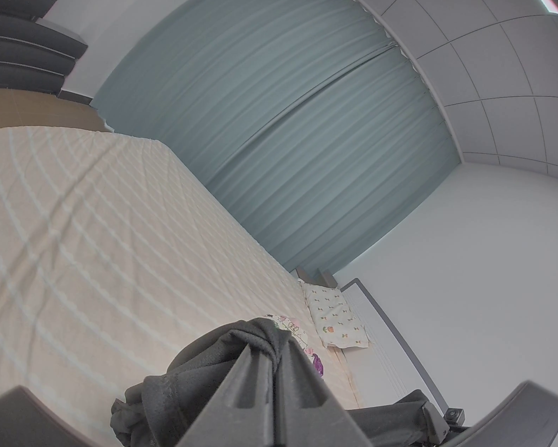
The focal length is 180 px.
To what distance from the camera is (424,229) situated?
61.06 inches

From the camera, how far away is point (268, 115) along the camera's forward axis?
4.954ft

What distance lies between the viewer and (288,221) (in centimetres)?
179.1

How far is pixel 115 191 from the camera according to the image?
492 millimetres

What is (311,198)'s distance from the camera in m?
1.747

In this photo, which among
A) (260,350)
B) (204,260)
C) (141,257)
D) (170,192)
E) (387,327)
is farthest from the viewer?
(387,327)

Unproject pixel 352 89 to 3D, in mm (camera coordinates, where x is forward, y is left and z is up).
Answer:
(1483, -696, 1290)

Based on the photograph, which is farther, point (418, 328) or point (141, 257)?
point (418, 328)

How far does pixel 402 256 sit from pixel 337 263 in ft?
2.343

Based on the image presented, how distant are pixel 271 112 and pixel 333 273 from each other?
177.2cm

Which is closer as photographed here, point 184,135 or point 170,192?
point 170,192

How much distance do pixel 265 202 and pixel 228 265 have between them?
979mm

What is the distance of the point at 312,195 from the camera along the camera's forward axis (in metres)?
1.737

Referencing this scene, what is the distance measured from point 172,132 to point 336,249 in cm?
203.0

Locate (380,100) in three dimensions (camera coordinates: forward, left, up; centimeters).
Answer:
(152.3, -100.8, 124.4)

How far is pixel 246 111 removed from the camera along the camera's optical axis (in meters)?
1.486

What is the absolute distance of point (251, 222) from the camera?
5.783 ft

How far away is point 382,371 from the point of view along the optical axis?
84.7 cm

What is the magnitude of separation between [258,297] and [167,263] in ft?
1.566

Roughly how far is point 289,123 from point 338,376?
1.950 meters

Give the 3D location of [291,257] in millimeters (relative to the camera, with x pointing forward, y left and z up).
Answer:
(1919, -135, -362)

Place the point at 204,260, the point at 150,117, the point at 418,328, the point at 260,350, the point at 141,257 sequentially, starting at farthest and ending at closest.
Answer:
the point at 150,117 > the point at 418,328 > the point at 204,260 > the point at 141,257 > the point at 260,350
